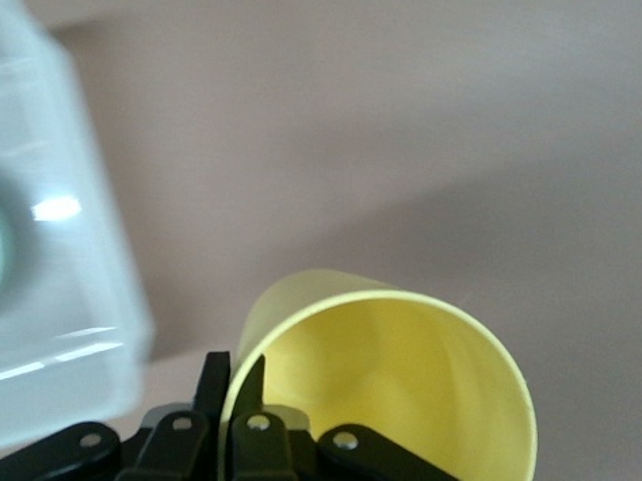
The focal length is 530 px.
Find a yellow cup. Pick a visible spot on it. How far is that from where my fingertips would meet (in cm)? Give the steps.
Where the fingertips would meet: at (232, 403), depth ~ 16.4 cm
Yellow cup: at (362, 351), depth ~ 21.4 cm
Ahead = object depth - fingertip depth = 21.4 - 16.4 = 5.0 cm
Right of the fingertips ~ 5.0 cm
Down from the fingertips ~ -0.2 cm
Total distance = sqrt(ahead**2 + right**2 + down**2) = sqrt(5.0**2 + 5.0**2 + (-0.2)**2) = 7.1 cm
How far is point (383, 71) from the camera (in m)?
0.369
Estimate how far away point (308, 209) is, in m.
0.375
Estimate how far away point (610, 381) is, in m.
0.391
